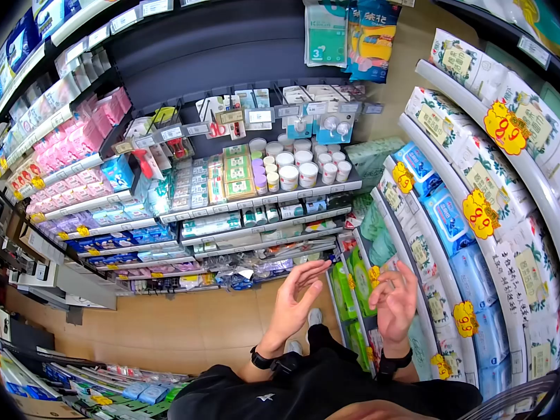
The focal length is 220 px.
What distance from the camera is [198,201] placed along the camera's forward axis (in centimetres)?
82.4

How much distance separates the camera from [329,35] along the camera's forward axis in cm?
51.5

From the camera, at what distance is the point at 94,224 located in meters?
0.78

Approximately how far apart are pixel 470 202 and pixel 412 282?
0.24 meters

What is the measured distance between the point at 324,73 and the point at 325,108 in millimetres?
246

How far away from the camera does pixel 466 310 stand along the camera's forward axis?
13.58 inches

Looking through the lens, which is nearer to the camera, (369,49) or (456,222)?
(456,222)

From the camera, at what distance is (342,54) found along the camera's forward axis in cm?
57.0

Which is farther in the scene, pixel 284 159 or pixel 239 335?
pixel 239 335

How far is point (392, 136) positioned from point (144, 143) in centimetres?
111.8

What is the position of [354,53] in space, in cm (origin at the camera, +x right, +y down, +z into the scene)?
(24.0, -50.7, 53.7)

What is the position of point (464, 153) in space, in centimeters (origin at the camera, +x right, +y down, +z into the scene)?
(39.4, -12.2, 32.6)

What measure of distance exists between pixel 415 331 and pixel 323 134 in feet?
2.70

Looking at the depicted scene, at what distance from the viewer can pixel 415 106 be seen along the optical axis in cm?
44.2

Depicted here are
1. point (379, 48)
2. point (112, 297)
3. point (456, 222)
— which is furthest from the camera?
point (112, 297)

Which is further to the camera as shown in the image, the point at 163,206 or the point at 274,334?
the point at 163,206

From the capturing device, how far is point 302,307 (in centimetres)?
32.7

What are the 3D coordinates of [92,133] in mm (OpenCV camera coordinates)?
(-588, -237, 452)

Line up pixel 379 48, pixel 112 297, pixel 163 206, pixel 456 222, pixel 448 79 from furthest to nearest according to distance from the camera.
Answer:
pixel 112 297 → pixel 163 206 → pixel 379 48 → pixel 456 222 → pixel 448 79

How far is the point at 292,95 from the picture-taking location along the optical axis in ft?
2.22

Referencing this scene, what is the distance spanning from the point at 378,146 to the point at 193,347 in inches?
73.10

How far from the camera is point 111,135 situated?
1.787 feet

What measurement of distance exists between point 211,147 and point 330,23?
2.312 feet
